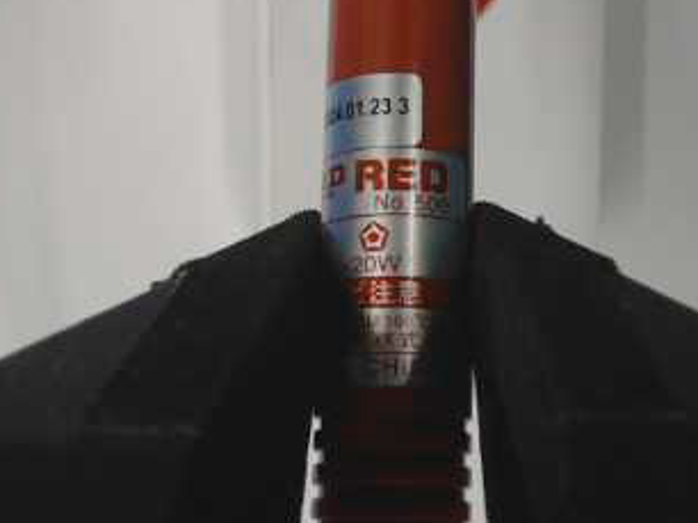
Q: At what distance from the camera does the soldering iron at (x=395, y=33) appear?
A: 0.154 m
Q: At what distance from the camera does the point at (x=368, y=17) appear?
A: 0.155 m
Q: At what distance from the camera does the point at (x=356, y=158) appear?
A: 0.154 m
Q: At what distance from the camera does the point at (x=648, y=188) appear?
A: 0.267 m
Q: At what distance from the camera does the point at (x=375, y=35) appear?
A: 0.154 m
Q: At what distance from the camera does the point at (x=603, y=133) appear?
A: 0.264 m
